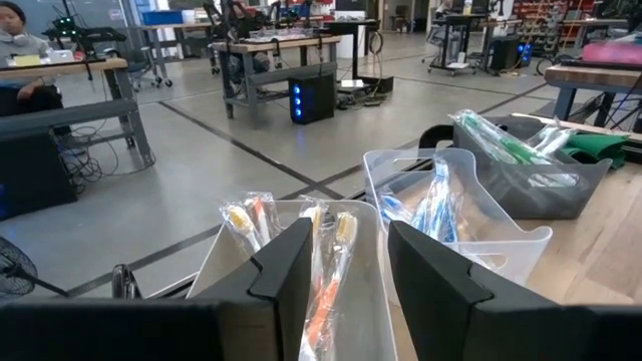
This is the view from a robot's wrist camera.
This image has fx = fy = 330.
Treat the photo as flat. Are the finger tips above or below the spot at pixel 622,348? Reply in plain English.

The finger tips appear above the spot at pixel 622,348 in the photo.

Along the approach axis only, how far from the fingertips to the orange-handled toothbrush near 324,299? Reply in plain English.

The approach-axis offset between the TCP and the orange-handled toothbrush near 324,299 is 0.105m.

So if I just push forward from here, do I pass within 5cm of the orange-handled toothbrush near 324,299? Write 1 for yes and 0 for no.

0

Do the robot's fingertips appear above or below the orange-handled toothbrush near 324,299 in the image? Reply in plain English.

The robot's fingertips appear above the orange-handled toothbrush near 324,299 in the image.

